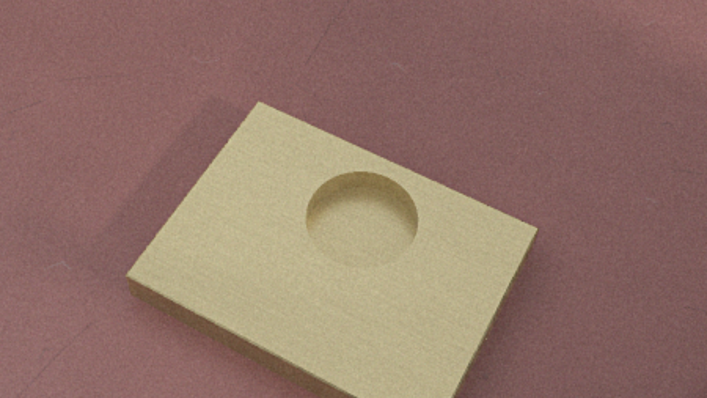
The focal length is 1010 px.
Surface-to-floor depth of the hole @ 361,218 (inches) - 0.3 inches
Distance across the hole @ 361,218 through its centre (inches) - 1.3 inches
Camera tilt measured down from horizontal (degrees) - 57 degrees
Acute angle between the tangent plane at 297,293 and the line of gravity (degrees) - 90 degrees
